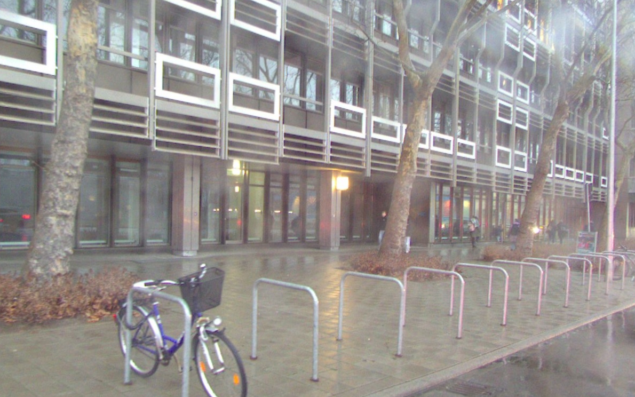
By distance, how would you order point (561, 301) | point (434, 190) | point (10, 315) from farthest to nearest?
point (434, 190)
point (561, 301)
point (10, 315)

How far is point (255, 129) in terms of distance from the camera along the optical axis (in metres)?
16.7

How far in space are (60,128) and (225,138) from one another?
7.85 metres

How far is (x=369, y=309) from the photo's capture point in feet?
29.0

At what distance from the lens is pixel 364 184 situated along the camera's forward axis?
2867cm

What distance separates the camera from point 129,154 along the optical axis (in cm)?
1746

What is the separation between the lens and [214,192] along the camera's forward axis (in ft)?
68.8

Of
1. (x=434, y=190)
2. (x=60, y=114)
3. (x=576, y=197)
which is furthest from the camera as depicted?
(x=576, y=197)

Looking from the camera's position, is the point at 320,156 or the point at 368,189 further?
the point at 368,189

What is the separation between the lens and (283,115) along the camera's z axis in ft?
57.2

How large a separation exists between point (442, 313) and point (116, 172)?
1233cm

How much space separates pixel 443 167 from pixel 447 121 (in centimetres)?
350

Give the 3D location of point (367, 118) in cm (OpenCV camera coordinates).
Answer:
(186, -295, 2116)

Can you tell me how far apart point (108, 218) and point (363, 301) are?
423 inches

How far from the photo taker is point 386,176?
26904 millimetres

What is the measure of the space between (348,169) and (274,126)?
642 cm

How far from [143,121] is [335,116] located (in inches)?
310

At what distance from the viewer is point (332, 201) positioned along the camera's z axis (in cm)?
2191

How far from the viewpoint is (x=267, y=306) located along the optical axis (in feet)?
27.6

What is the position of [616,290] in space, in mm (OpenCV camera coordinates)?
(6967, 2113, 13576)

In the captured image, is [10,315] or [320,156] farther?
[320,156]

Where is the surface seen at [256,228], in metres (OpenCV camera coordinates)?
(-2.69, 1.28, 23.16)

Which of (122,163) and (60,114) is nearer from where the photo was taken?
(60,114)
